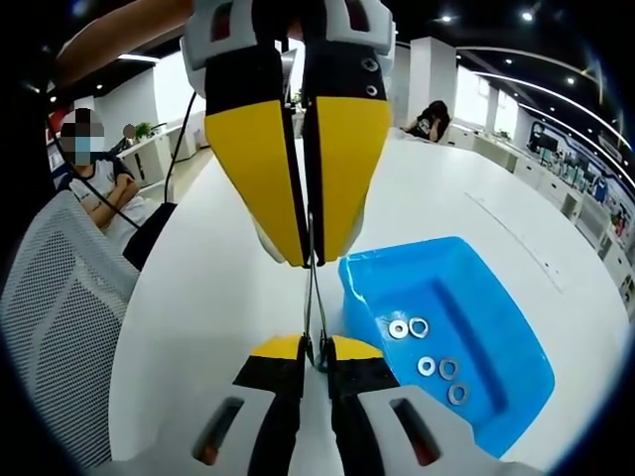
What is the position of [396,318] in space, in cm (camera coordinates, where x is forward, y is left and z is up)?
(15.7, -6.4, -6.3)

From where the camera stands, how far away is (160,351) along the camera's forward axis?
124 millimetres

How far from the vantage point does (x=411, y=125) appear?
6.097 ft

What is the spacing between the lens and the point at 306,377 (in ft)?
0.41

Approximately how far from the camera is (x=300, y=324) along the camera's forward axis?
0.518 ft

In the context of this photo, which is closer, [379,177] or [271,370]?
[271,370]

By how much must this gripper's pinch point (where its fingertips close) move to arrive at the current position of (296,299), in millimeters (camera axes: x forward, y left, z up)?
(51, 24, 12)

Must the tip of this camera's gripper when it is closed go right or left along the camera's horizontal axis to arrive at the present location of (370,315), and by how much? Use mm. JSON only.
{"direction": "right", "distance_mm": 24}

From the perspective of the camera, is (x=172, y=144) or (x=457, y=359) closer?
(x=457, y=359)

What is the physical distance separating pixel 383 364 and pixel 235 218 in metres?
0.26

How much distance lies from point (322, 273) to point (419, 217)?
17.4 centimetres

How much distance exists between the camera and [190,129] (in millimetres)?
3168

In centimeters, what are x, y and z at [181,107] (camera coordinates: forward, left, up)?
(301.4, 289.9, 284.7)

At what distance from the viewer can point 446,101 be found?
2.96m

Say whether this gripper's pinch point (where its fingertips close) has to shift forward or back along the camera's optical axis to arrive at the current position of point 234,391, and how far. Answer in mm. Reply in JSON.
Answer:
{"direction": "back", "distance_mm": 71}

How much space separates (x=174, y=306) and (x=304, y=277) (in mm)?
135

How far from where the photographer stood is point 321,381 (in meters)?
0.12

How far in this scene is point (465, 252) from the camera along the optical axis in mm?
151

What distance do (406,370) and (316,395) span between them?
6.6 centimetres

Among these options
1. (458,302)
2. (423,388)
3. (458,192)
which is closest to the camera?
(423,388)

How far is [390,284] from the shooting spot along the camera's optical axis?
0.549 ft

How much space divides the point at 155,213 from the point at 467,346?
3.208ft

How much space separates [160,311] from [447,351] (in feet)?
0.86

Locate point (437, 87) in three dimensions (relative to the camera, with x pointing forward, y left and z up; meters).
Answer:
(2.759, -2.300, 3.020)

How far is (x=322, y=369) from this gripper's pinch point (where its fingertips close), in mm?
28

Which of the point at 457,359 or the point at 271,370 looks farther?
the point at 457,359

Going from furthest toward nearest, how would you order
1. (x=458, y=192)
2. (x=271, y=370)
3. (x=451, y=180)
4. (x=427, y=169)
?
(x=427, y=169) → (x=451, y=180) → (x=458, y=192) → (x=271, y=370)
